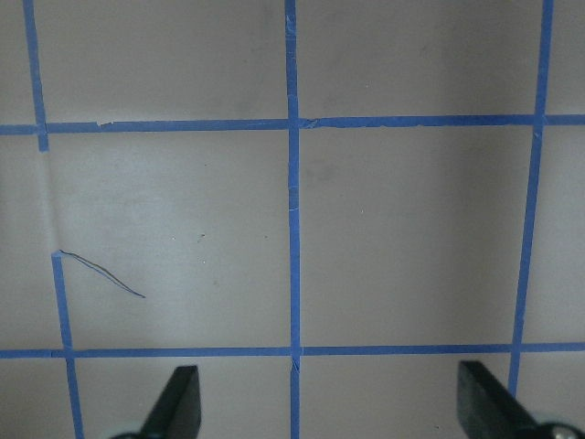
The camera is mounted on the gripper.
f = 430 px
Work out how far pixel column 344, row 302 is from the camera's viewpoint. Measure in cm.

45.0 cm

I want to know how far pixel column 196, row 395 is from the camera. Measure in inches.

5.5 in

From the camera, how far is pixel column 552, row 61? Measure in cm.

40.2 cm

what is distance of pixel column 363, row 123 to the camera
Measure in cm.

41.3 cm

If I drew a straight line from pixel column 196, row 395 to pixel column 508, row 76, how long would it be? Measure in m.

0.404 m

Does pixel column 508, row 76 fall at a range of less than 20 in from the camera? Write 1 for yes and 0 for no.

1

